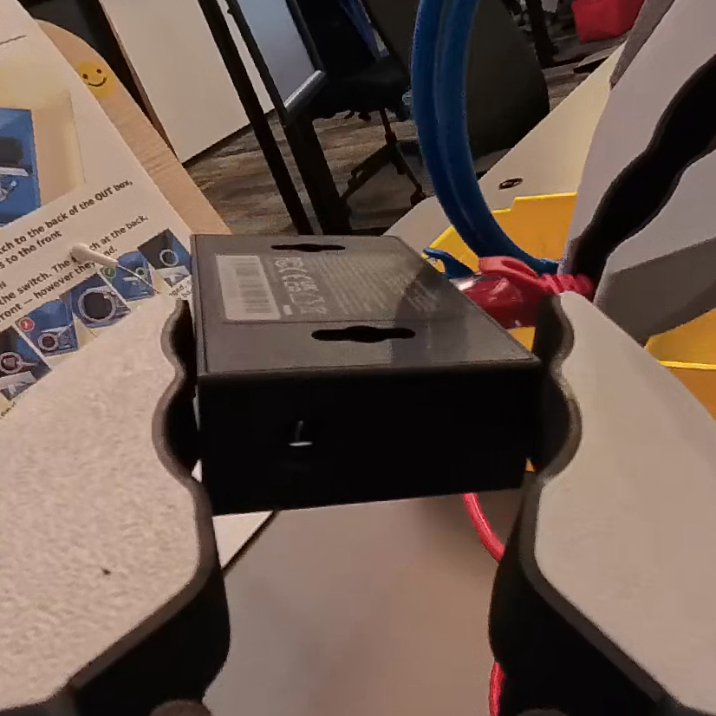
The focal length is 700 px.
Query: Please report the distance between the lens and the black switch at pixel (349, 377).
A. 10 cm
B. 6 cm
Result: A.
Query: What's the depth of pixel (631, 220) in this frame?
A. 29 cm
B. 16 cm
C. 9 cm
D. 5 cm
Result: B.
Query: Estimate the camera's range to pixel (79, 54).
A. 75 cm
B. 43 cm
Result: B.
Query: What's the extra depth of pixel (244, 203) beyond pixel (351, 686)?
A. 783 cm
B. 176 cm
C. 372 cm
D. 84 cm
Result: C.
